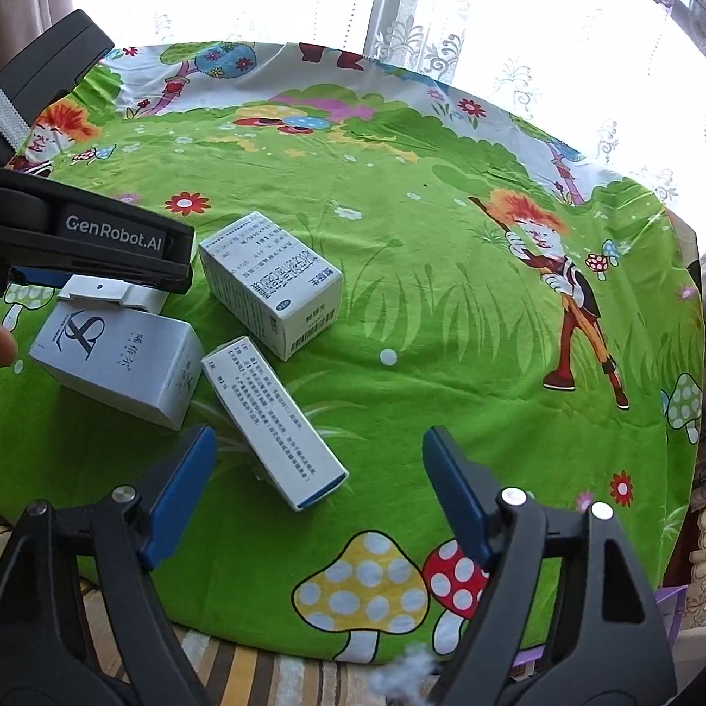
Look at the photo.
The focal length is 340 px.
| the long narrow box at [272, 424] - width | 2.4 cm |
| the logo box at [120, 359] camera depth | 12.7 cm |
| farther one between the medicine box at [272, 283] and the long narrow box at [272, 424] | the medicine box |
